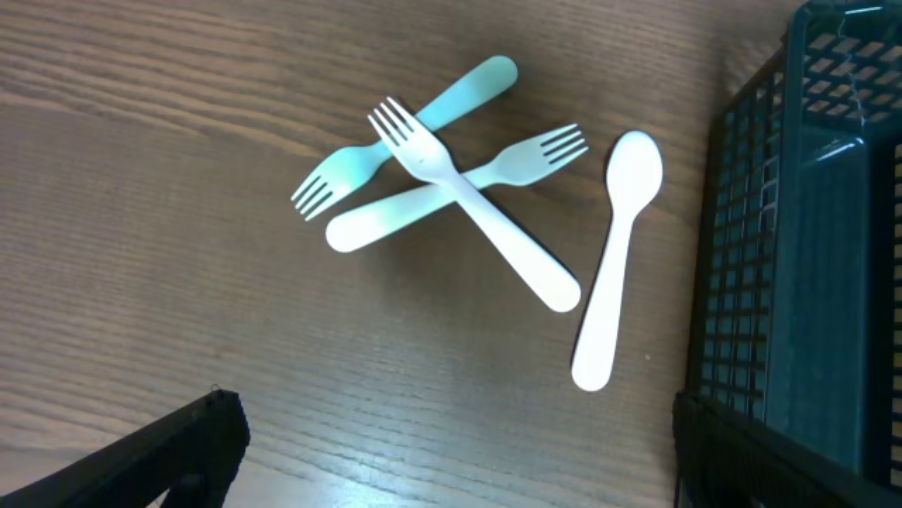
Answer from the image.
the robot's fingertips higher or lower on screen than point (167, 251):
lower
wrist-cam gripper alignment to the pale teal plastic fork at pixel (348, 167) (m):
left by 0.061, up by 0.000
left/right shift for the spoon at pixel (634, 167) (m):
right by 0.111
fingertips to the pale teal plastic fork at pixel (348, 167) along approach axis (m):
0.192
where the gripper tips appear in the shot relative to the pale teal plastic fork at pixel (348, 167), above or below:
below
